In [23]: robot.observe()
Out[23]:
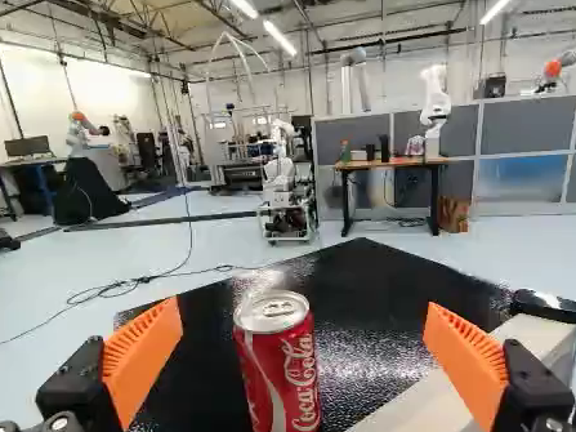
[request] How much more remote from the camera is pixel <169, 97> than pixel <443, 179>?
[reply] 4.84 meters.
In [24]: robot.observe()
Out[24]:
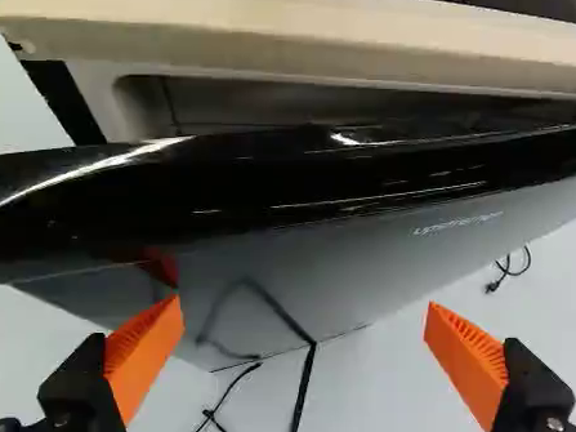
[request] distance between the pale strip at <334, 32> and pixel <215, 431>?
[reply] 0.85 meters.
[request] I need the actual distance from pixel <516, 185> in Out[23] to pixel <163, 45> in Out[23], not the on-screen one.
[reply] 8.40 meters.
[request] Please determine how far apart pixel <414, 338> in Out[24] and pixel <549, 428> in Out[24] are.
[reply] 0.92 meters.
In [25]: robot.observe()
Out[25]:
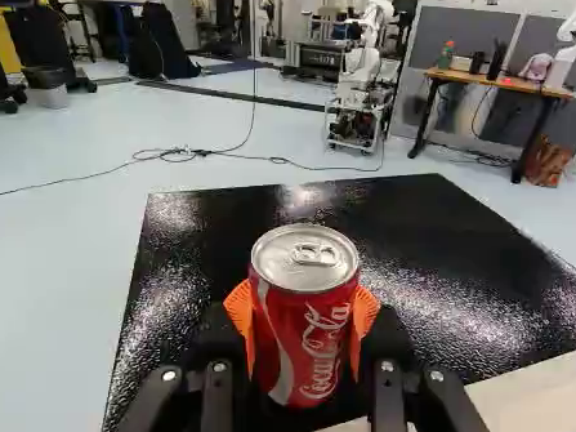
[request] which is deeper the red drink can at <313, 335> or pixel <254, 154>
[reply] Pixel <254, 154>.
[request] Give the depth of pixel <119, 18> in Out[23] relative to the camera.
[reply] 7.46 meters.
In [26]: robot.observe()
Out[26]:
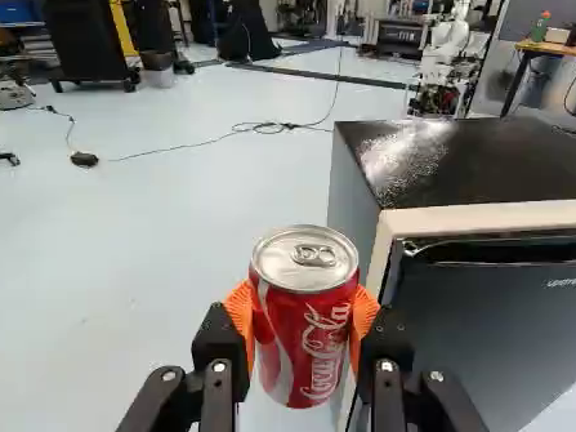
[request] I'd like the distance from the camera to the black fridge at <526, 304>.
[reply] 0.40 meters.
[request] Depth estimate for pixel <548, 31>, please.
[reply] 2.57 meters.
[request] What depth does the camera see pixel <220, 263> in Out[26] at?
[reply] 1.44 meters.
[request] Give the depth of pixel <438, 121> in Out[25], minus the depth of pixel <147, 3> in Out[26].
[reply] -0.73 meters.
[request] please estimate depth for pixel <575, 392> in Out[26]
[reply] 0.93 meters.
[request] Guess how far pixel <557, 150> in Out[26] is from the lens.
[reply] 0.55 meters.
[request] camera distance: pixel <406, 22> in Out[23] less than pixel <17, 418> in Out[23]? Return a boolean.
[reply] False
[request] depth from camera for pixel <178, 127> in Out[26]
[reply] 2.95 meters.
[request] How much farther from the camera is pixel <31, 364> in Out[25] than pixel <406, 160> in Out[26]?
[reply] 0.49 meters.
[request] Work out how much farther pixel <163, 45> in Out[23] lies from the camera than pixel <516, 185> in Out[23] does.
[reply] 5.02 meters.
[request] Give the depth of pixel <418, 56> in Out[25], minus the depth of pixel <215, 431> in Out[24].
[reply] 2.32 meters.
